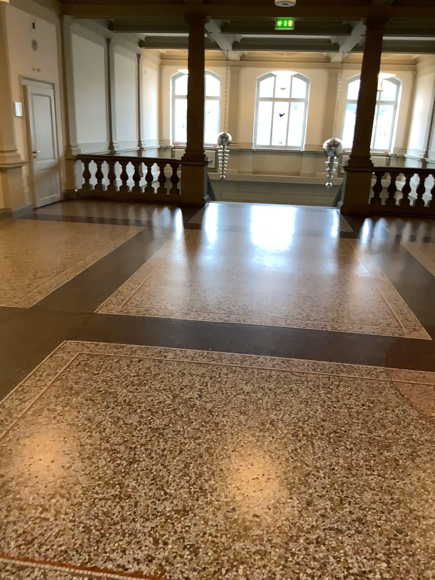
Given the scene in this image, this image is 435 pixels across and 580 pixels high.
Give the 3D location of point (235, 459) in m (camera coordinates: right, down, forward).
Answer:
(0.09, 0.84, 2.30)

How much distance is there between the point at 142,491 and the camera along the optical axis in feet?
6.82

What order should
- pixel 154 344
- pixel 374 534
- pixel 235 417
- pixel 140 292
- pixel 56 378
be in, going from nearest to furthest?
pixel 374 534, pixel 235 417, pixel 56 378, pixel 154 344, pixel 140 292

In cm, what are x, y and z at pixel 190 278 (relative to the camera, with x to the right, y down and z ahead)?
(-27, -5, 498)

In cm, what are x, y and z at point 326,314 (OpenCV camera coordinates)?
(94, 27, 414)

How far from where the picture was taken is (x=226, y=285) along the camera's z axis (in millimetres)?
4801

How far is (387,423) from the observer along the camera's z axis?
262 centimetres

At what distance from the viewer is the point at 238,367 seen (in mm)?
3215

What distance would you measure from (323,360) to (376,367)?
0.35 m

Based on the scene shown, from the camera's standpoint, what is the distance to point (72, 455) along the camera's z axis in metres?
2.29

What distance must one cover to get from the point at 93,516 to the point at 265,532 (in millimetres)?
690

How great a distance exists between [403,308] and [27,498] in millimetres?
3491

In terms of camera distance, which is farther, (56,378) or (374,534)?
(56,378)

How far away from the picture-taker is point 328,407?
9.07 feet

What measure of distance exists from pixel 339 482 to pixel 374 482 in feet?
0.51

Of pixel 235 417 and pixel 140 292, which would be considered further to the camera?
pixel 140 292

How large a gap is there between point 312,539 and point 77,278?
3.62 m

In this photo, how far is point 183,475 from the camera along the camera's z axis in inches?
85.9

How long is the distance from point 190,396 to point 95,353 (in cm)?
86

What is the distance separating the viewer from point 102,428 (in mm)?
2502

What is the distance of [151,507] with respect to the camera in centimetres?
199

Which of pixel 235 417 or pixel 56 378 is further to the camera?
pixel 56 378

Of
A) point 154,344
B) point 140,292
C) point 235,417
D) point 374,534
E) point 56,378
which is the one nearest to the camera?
point 374,534
